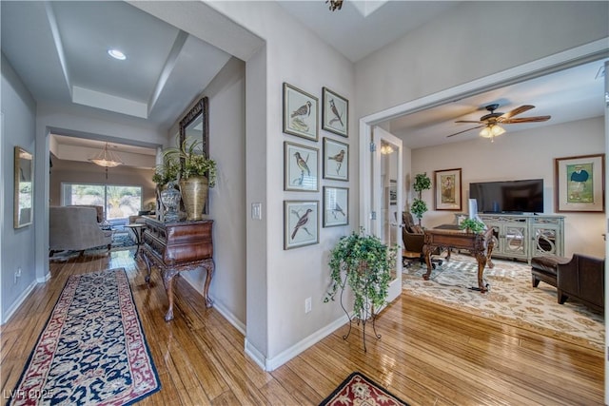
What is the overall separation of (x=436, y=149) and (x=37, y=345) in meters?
7.32

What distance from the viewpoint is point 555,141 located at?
4.29 meters

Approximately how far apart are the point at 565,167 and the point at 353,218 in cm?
477

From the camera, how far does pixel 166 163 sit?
2.86 m

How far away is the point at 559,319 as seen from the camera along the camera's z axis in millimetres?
2295

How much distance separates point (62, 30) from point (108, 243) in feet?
15.2

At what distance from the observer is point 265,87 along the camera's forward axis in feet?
5.36

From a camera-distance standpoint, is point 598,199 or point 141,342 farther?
point 598,199

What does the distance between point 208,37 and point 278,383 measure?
2458mm

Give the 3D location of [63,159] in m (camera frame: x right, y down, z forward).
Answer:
(-7.30, -1.33, 6.77)

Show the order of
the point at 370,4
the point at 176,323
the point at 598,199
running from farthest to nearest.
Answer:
the point at 598,199 → the point at 176,323 → the point at 370,4

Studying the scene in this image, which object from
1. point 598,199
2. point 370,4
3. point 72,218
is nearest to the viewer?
point 370,4

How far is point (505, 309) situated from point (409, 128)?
3.30 metres

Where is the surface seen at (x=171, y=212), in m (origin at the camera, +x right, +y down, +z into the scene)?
(-1.55, 0.11, 2.62)

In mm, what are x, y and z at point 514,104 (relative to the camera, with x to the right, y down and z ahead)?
(3169, -1495, 3379)

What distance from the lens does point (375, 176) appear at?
2416mm

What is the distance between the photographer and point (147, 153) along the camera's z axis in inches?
310

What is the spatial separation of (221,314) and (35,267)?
310 cm

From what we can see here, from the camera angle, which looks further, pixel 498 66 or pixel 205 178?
pixel 205 178

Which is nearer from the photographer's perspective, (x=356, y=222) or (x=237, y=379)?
(x=237, y=379)

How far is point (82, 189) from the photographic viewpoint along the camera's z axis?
8.05 m

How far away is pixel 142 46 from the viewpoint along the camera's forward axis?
2.36m

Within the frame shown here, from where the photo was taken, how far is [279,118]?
1.69 metres
